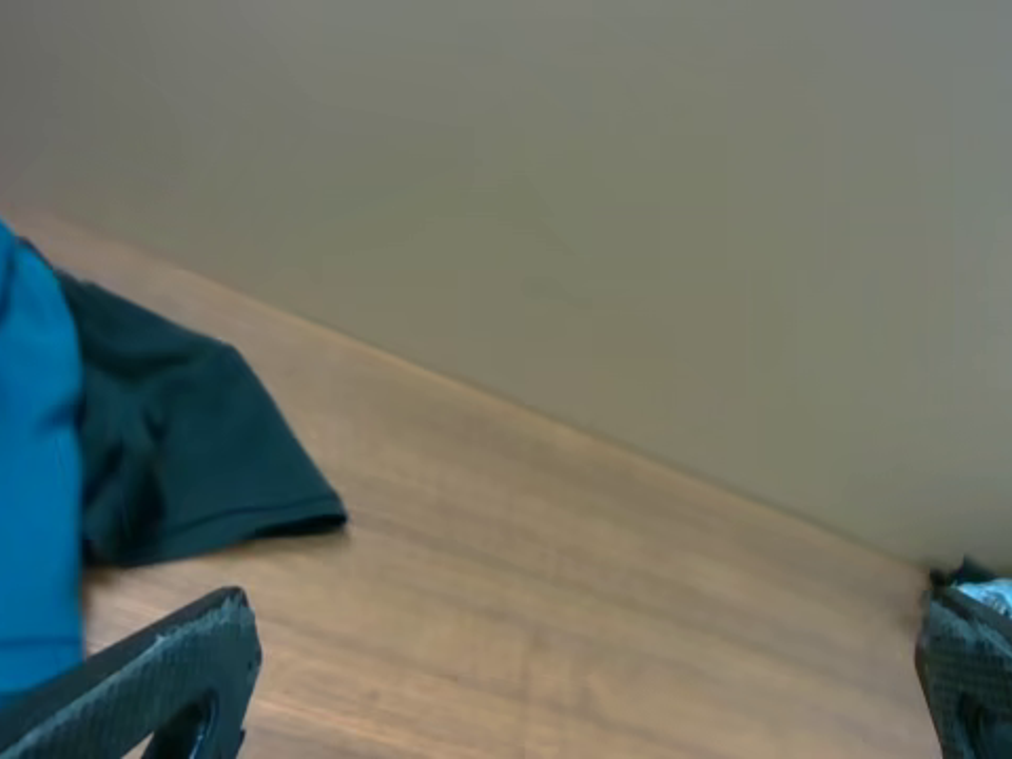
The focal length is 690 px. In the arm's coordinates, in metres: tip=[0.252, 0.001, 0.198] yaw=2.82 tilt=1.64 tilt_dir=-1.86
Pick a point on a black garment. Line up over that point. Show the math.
Black garment: pixel (201, 477)
Spot straight below the gripper: below the picture
Error right in the picture ~ -0.140 m
Error up in the picture ~ 0.257 m
Picture right, in the arm's axes = (cos(yaw), sin(yaw)) = (cos(2.82), sin(2.82)) = (-0.949, 0.316)
Picture up, in the arm's axes = (-sin(yaw), cos(yaw)) = (-0.316, -0.949)
Move = error right * picture right + error up * picture up = -0.140 * (-0.949, 0.316) + 0.257 * (-0.316, -0.949) = (0.052, -0.288) m
New position = tip + move = (0.252, 0.001) + (0.052, -0.288) = (0.304, -0.287) m
Distance to move = sqrt(0.052**2 + (-0.288)**2) = 0.293 m
Lined up already (within 0.02 m)? 0.293 >= 0.02, so no
